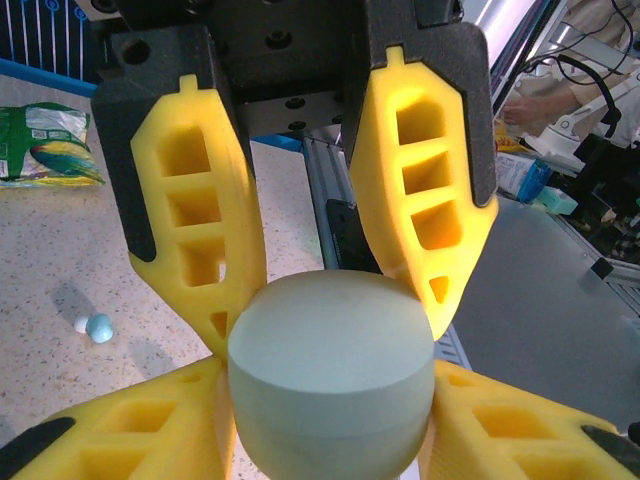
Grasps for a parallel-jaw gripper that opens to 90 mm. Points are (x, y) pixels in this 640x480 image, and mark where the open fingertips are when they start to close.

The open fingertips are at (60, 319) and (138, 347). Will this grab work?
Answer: Yes

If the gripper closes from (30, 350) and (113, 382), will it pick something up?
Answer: No

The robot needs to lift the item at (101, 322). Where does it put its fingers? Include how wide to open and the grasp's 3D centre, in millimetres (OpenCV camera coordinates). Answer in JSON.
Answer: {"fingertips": [[67, 336], [128, 331]], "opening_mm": 39, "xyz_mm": [-157, 67, 274]}

